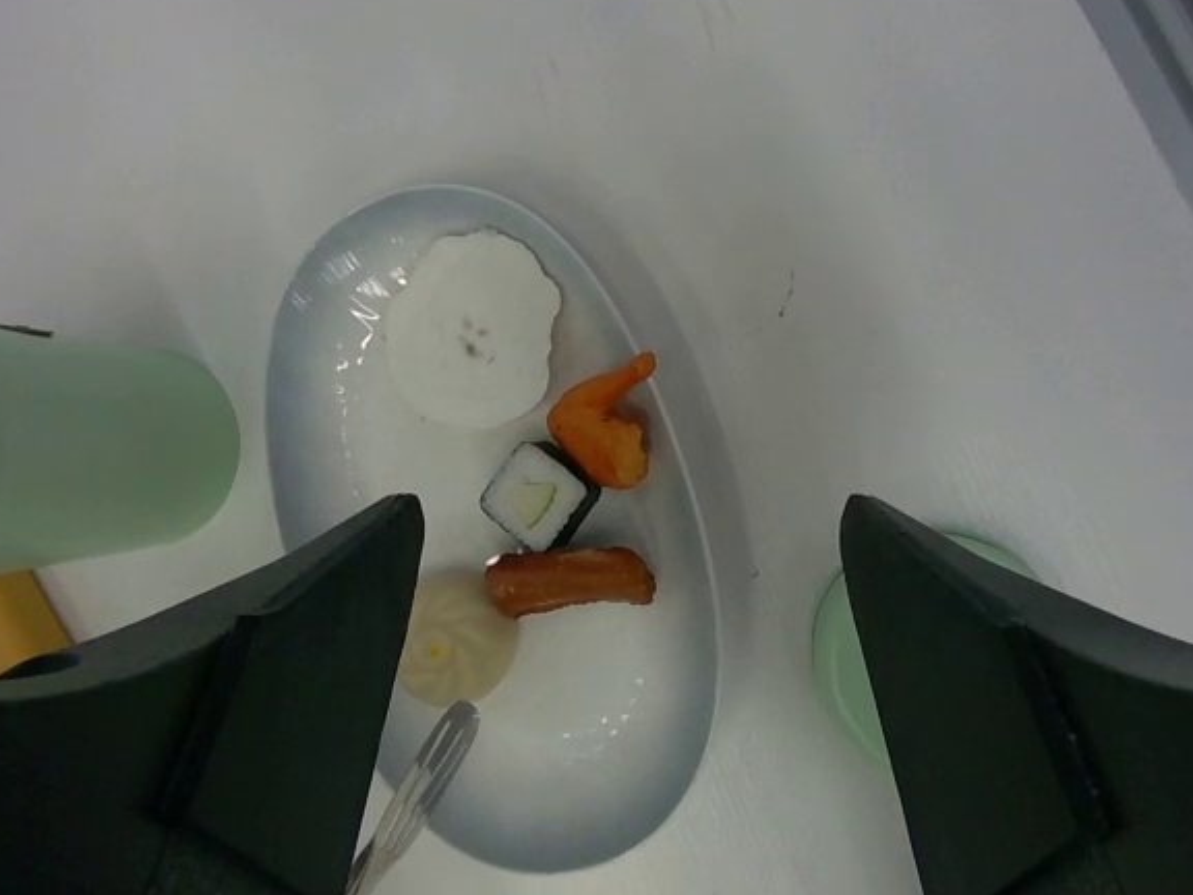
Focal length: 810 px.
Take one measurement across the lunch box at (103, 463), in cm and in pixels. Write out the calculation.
Physical span ≈ 9.8 cm
Edge pixels: (103, 344), (103, 554)
Apparent span = 554 - 344 = 210 px
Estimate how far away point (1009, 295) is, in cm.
36.1
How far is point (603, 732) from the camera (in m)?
0.38
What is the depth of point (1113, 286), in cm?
35.4
